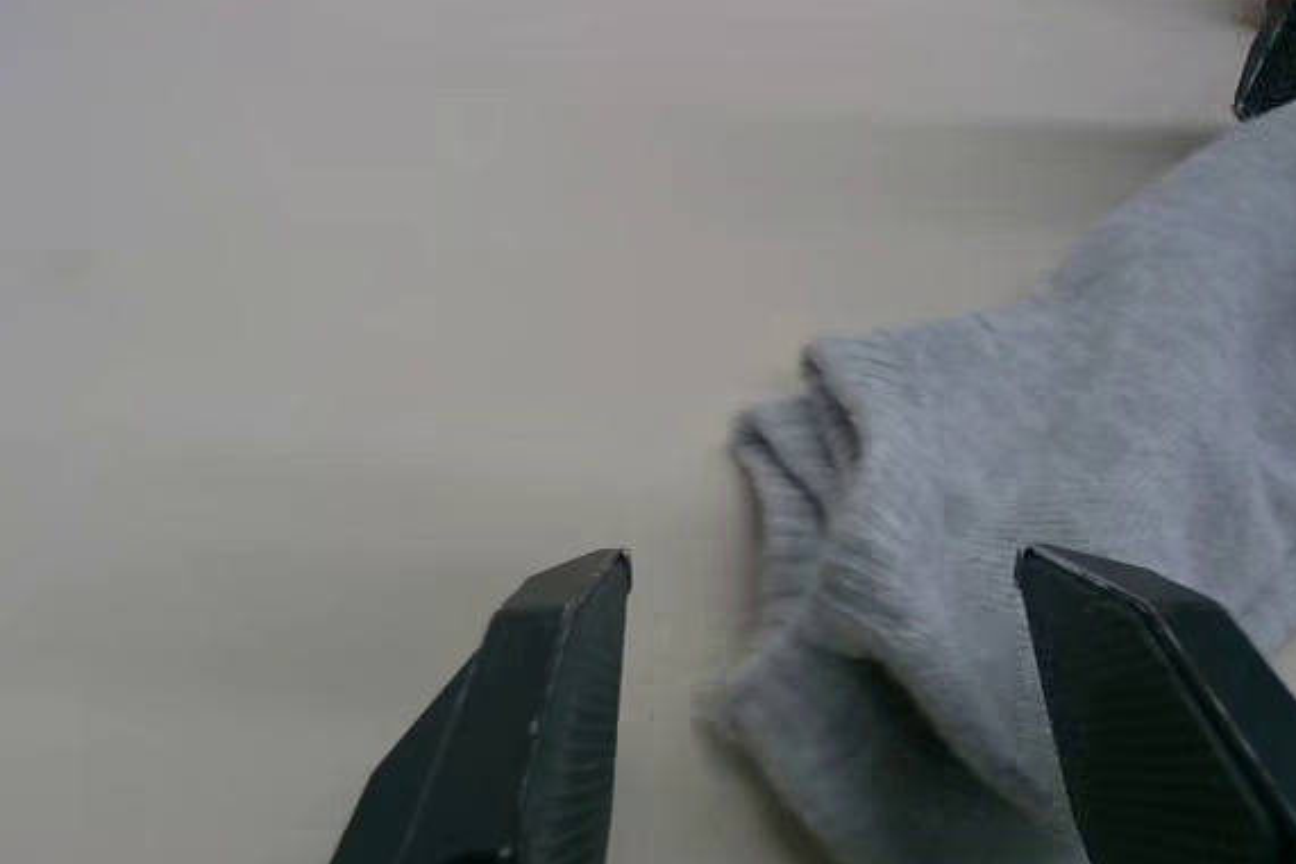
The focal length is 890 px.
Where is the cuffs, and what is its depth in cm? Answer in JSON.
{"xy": [906, 620], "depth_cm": 9.1}
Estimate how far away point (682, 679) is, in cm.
11.6
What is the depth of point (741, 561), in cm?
13.3
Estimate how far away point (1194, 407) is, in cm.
13.9
